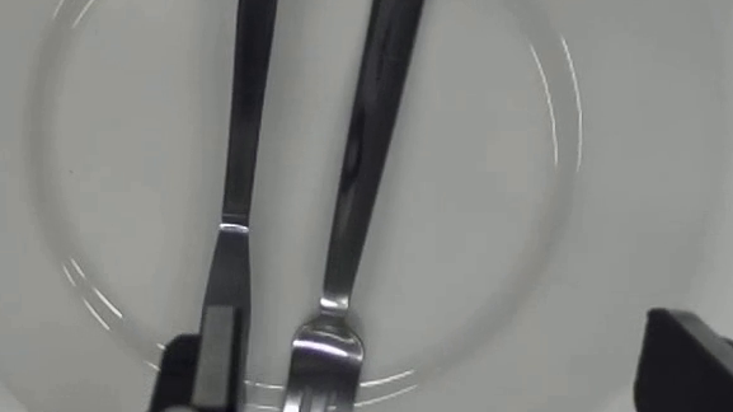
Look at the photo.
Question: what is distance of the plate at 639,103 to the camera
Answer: Roughly 27.1 centimetres

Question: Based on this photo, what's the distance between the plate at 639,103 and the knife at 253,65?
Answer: Roughly 11.6 centimetres

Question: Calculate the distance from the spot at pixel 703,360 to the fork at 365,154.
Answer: Roughly 15.4 centimetres

